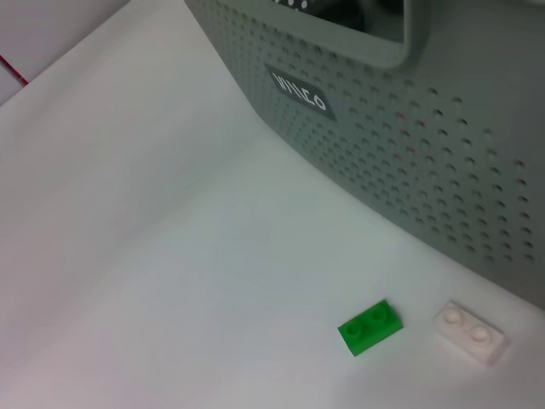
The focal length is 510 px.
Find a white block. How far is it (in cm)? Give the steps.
Position in the image: (461, 327)
Opposite edges: (460, 348), (479, 319)
Size in pixels = √((479 − 460)² + (348 − 319)²) = 35 px
Physical size ≈ 1.7 cm
Depth = focal length × physical size / size in pixels = 510 × 1.7 / 35 = 24.8 cm
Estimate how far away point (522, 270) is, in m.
0.227
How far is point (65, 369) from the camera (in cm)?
36.4
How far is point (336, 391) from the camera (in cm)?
27.5
